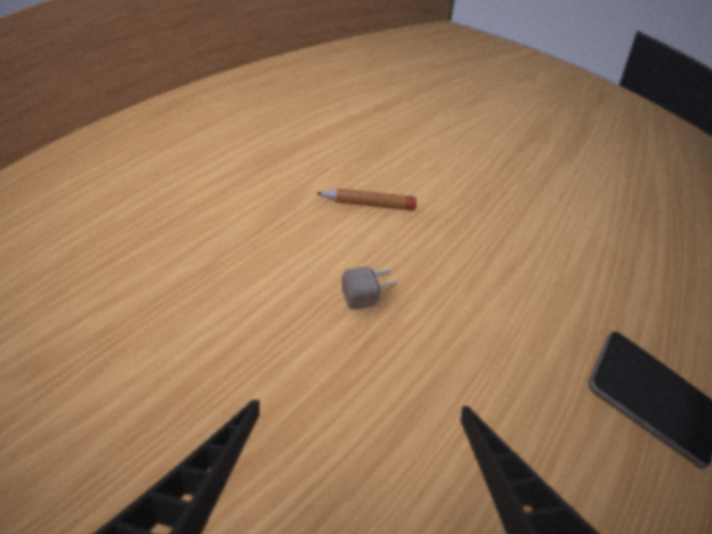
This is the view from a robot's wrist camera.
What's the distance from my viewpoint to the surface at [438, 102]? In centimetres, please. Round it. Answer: 61 centimetres
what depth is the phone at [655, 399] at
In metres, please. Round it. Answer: 0.25 metres
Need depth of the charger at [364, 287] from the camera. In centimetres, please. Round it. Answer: 30 centimetres
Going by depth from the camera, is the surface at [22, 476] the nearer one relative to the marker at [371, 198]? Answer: yes
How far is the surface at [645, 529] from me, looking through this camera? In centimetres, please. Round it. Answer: 19 centimetres
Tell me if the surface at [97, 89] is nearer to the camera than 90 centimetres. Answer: yes
